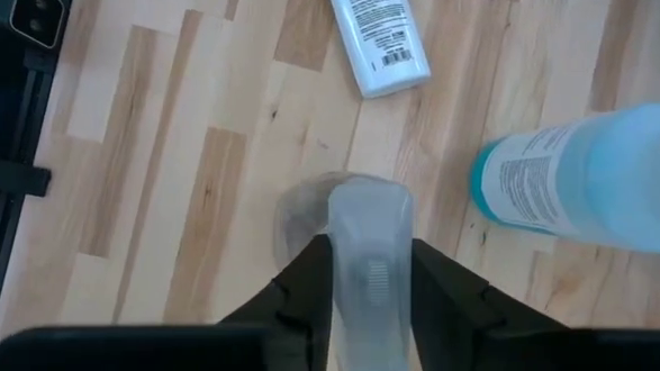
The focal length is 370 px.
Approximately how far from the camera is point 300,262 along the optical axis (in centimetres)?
8.6

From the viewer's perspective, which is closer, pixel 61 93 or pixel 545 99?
pixel 61 93

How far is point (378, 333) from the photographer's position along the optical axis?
101mm

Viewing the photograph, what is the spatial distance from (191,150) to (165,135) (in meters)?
0.03

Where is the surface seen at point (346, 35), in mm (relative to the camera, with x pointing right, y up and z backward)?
(15, 131, -321)

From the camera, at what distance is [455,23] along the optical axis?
35.3 cm

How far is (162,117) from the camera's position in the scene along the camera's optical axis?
1.099 feet

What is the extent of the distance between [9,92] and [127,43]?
0.11 metres

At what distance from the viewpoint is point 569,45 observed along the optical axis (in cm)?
36.0

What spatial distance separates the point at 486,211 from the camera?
33.5 cm

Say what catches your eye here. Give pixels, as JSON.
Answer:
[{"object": "clear bottle", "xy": [368, 229]}]

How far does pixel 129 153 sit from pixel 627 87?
489 millimetres

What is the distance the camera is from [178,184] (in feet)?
1.10

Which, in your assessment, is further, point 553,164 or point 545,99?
point 545,99

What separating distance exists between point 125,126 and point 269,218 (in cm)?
15.4

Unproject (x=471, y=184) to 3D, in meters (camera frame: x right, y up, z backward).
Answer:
(0.133, 0.000, -0.342)

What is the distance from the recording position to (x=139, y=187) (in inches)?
13.11

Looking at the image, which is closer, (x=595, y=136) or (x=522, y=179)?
(x=595, y=136)
